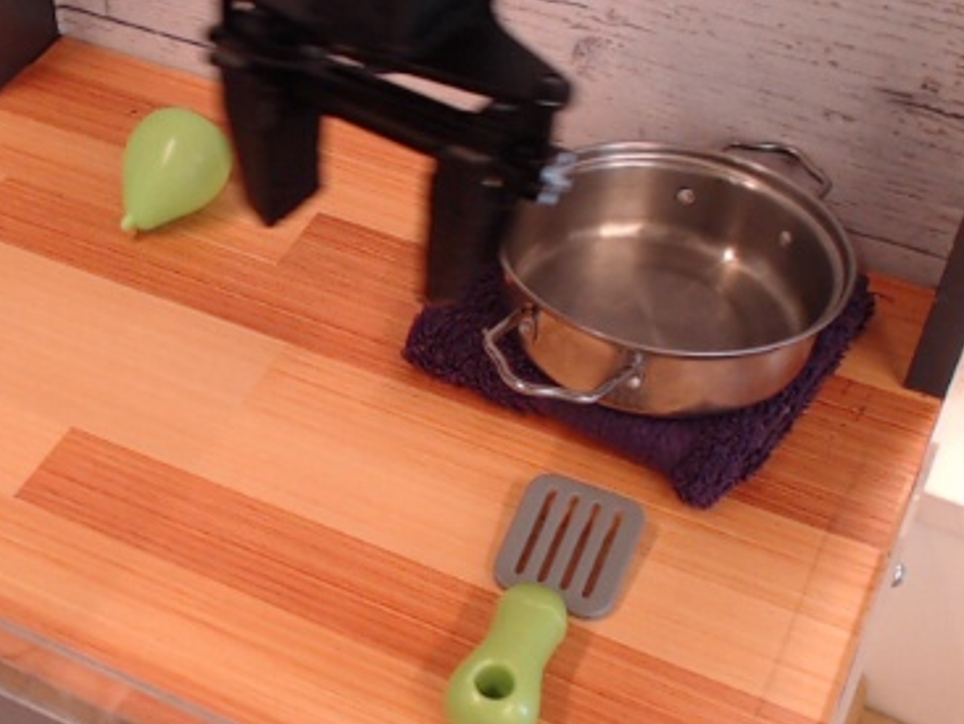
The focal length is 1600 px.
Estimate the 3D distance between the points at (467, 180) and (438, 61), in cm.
2.8
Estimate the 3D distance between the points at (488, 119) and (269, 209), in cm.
8.0
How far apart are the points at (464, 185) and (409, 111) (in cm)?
2.5
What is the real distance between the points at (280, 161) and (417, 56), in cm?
6.6
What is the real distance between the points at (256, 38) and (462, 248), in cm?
7.6
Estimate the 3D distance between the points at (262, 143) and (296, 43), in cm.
2.7
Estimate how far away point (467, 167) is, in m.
0.374
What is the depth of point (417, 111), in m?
0.388
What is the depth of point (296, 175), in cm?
43.7
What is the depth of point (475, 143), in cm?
37.2
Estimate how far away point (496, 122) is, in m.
0.373
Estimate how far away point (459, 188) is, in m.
0.379
